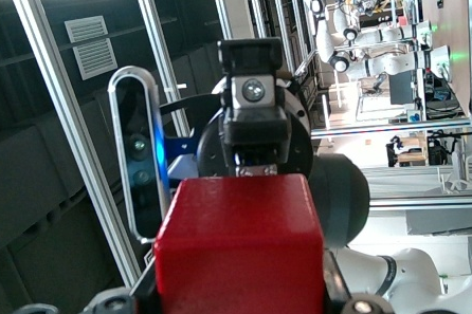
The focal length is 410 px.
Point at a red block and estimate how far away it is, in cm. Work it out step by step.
Pixel: (239, 242)
Opposite edges: (156, 277), (321, 271)
Apparent size = √((321 − 156)² + (277 − 271)²) = 165 px
Actual size ≈ 4.9 cm
Distance from the camera = focal length × actual size ÷ apparent size = 410 × 4.9 ÷ 165 = 12.2 cm
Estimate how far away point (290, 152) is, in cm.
28.8
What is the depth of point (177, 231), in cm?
12.5
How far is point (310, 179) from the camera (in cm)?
41.4
